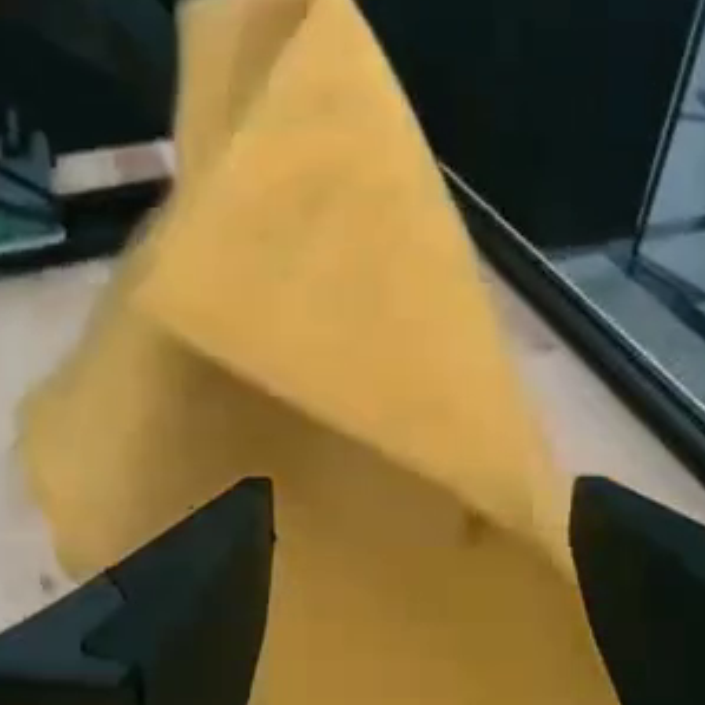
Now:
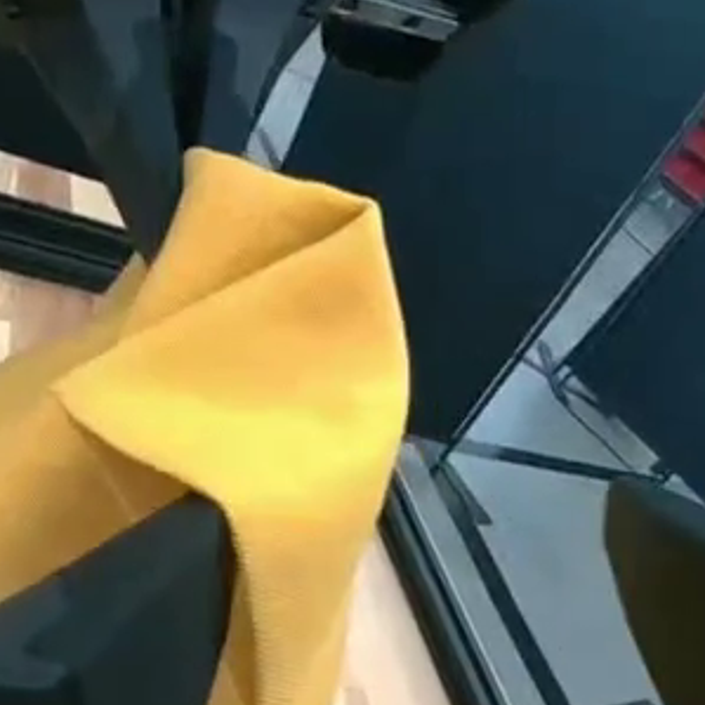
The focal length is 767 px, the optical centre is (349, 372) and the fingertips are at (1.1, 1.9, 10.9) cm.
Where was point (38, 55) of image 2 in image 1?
[28, 8]
